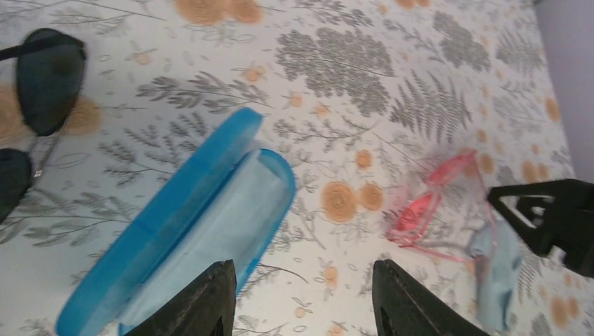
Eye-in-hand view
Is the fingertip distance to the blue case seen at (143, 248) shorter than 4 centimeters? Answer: no
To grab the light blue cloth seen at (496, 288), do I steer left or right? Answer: right
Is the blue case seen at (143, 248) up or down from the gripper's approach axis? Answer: down
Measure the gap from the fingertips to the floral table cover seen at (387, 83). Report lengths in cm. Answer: 30.9 centimeters
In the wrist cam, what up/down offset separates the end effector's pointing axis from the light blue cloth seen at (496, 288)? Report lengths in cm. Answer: 20.9 centimeters down
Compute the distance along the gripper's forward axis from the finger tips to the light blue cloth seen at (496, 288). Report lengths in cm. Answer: 19.3 centimeters
